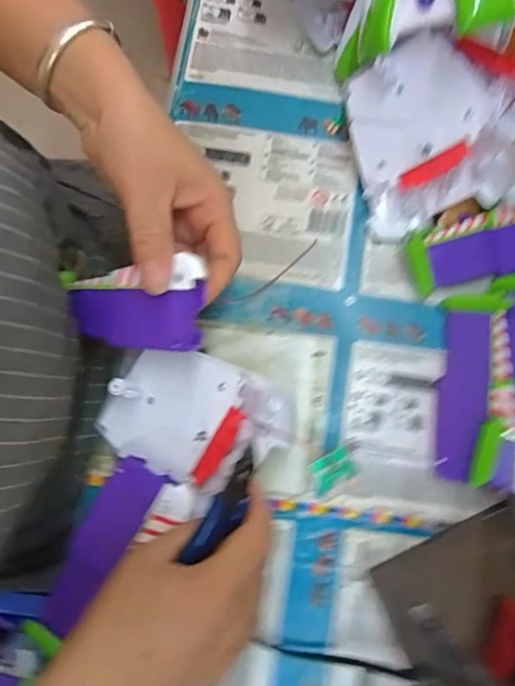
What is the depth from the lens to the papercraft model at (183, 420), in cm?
27.7
